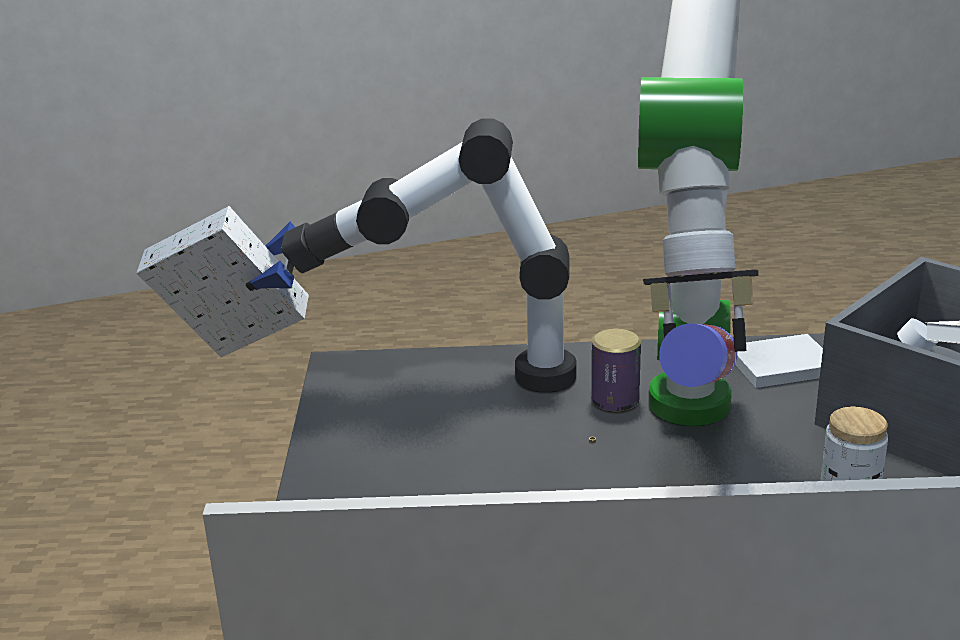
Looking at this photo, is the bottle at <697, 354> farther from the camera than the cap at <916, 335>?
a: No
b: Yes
a
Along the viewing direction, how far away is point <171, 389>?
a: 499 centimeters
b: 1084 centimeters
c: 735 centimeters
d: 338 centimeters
d
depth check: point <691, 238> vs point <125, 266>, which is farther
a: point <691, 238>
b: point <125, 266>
b
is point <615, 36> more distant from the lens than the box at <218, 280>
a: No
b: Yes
b
